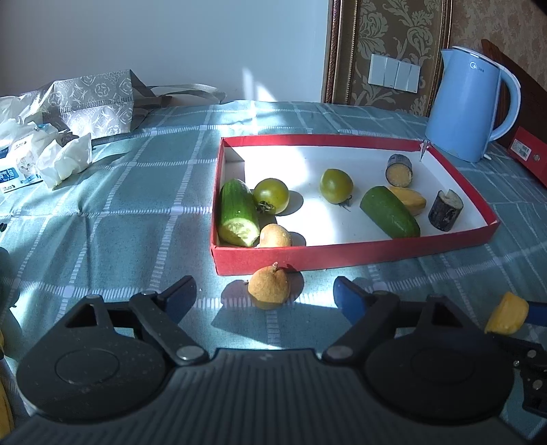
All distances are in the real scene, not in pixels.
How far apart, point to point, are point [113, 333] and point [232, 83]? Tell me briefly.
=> 72.4 cm
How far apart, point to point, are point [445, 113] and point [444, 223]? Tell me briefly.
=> 32.5 cm
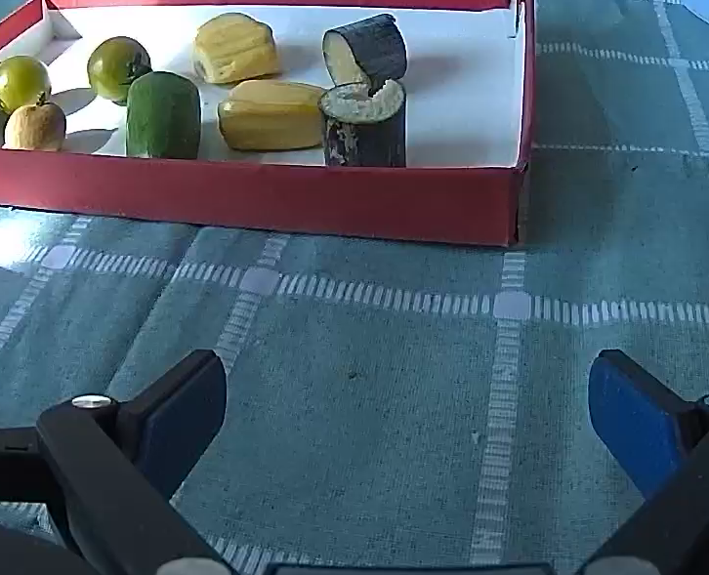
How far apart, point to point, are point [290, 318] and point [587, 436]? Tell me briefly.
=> 10.6 cm
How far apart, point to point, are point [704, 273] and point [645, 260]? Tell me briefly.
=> 2.4 cm
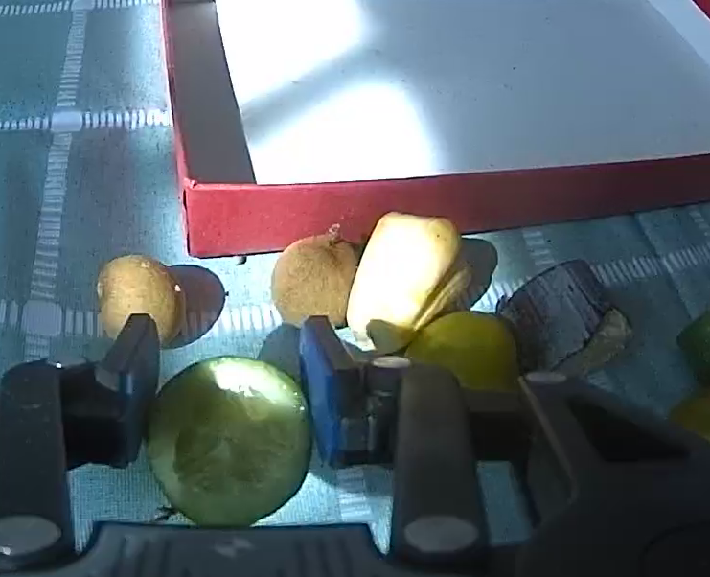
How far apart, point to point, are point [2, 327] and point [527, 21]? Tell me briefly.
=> 30.9 cm
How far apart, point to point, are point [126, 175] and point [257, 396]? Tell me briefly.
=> 15.8 cm
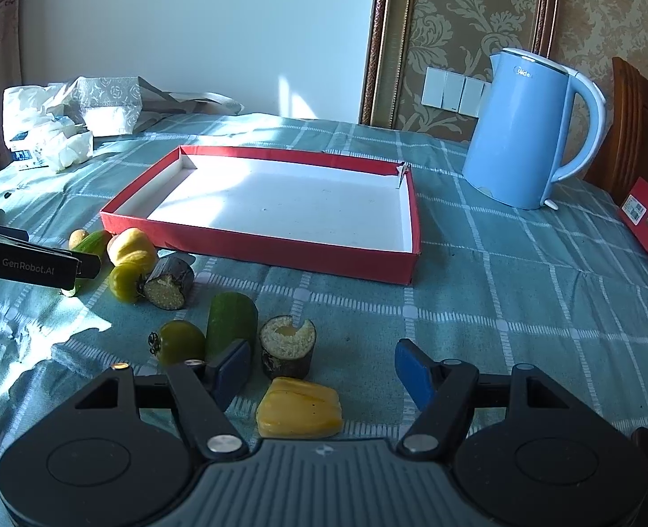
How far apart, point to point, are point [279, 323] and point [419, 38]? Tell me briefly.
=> 66.5 cm
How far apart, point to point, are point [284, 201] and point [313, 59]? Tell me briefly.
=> 52.0 cm
